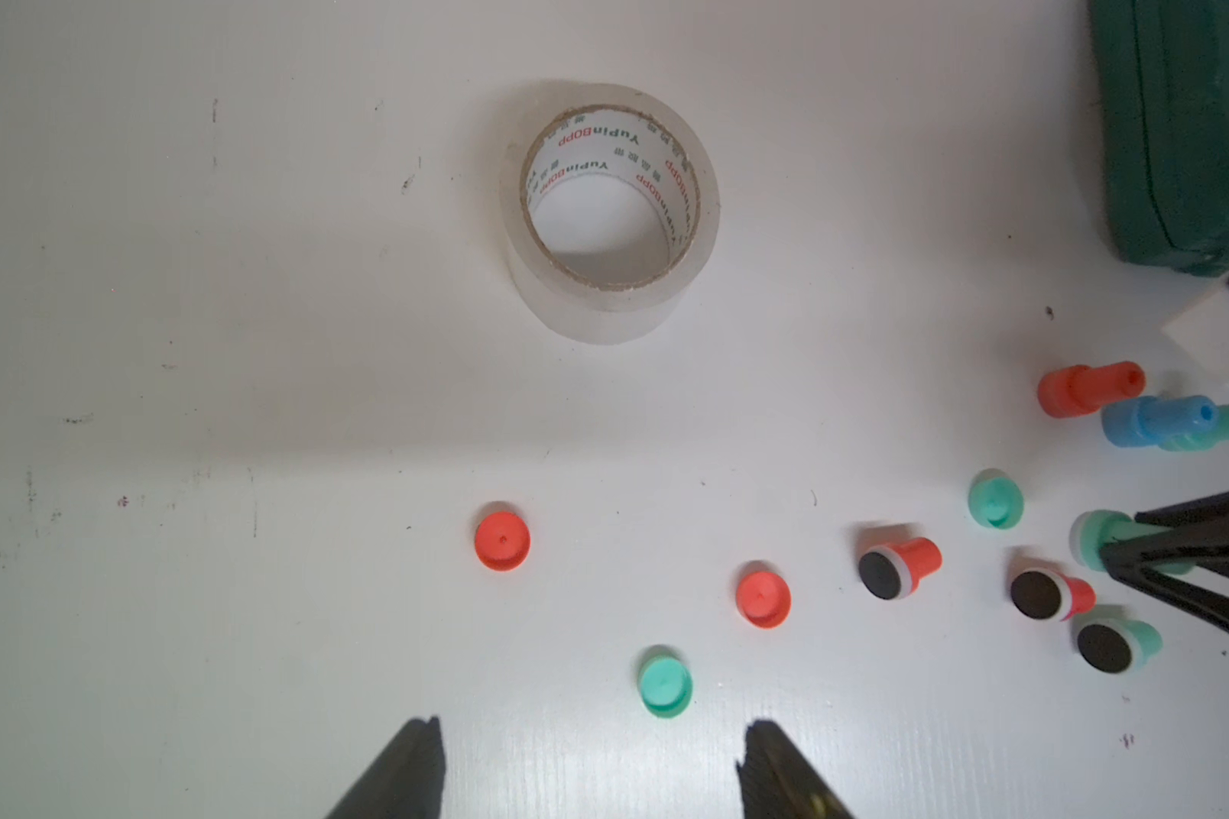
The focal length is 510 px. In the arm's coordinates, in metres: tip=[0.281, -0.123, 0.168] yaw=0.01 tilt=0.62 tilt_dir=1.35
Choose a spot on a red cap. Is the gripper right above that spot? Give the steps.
Red cap: pixel (501, 539)
Going straight down, the gripper lands at: (544, 612)
Error right in the picture ≈ -0.022 m
Error up in the picture ≈ 0.033 m
Picture right, in the arm's axes = (cos(yaw), sin(yaw)) = (cos(0.01), sin(0.01)) = (1.000, 0.010)
Picture up, in the arm's axes = (-sin(yaw), cos(yaw)) = (-0.010, 1.000)
Move = error right × picture right + error up × picture up = -0.022 × (1.000, 0.010) + 0.033 × (-0.010, 1.000) = (-0.022, 0.033) m
Target = tip + move = (0.281, -0.123) + (-0.022, 0.033) = (0.259, -0.090) m
Length of the move = √((-0.022)² + 0.033²) = 0.040 m
Lined up (within 0.02 m)? 0.040 ≥ 0.02, so no
